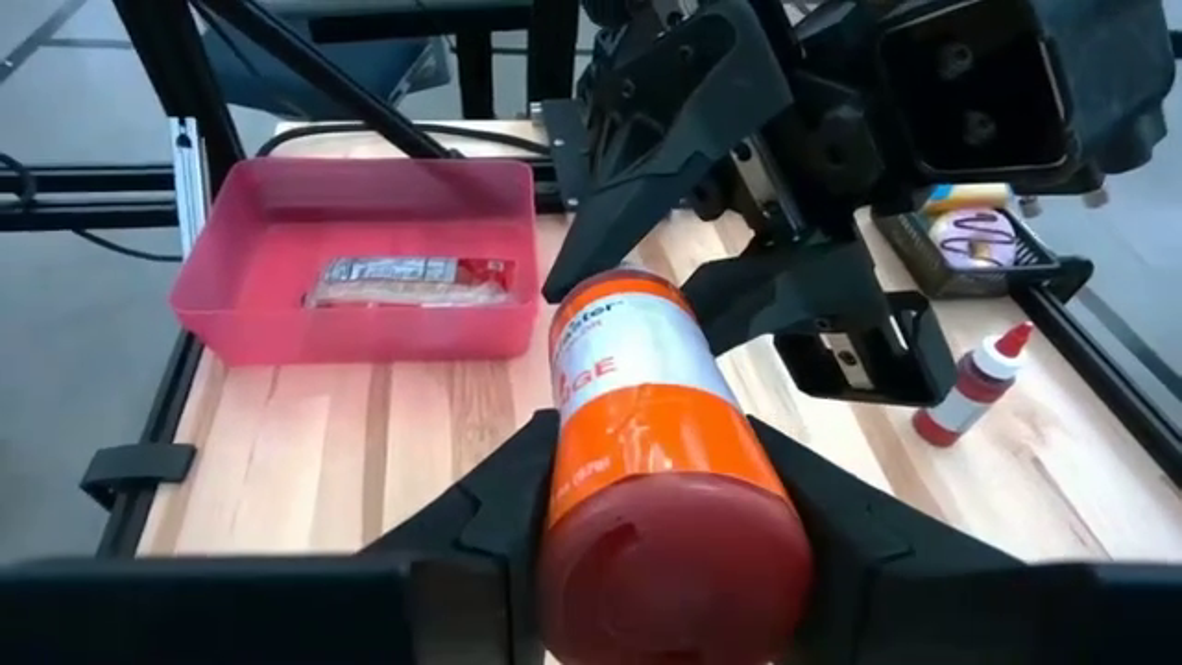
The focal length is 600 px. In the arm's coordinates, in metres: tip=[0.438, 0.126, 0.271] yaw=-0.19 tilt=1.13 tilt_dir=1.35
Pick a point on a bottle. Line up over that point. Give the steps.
Bottle: at (645, 425)
Spot straight below the gripper: (650, 437)
Gap right in the picture ≈ -0.005 m
Gap up in the picture ≈ -0.017 m
Picture right, in the arm's axes = (cos(yaw), sin(yaw)) = (cos(-0.19), sin(-0.19)) = (0.982, -0.189)
Picture up, in the arm's axes = (-sin(yaw), cos(yaw)) = (0.189, 0.982)
Move = gap right · picture right + gap up · picture up = -0.005 · (0.982, -0.189) + (-0.017) · (0.189, 0.982) = (-0.008, -0.016) m
Goal = tip + move = (0.438, 0.126) + (-0.008, -0.016) = (0.430, 0.110) m
Length of the move = √((-0.008)² + (-0.016)²) = 0.018 m
Lined up before the move (within 0.02 m)? 0.018 < 0.02, so yes
